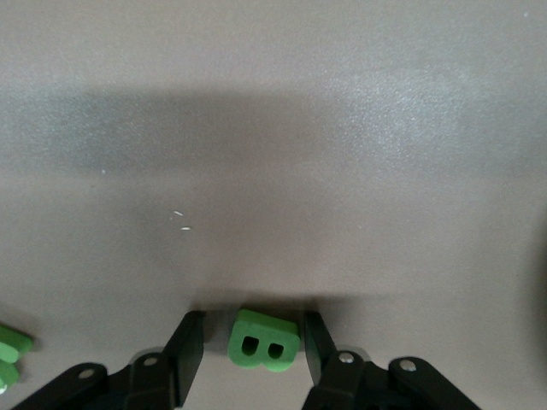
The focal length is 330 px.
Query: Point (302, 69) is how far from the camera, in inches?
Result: 5.0 in.
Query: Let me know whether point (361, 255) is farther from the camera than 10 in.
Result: No.
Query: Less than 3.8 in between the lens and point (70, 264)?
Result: No.
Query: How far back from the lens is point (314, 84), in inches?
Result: 5.0 in.
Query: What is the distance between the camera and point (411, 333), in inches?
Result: 6.0 in.
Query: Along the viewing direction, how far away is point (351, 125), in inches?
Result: 5.2 in.
